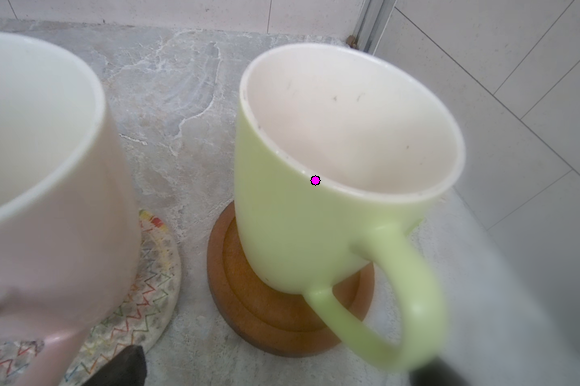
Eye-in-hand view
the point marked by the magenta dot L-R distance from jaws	Right by 1.1 cm.
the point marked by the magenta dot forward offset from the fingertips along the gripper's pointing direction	0.7 cm.
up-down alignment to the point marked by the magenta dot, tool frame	Up by 5.9 cm.
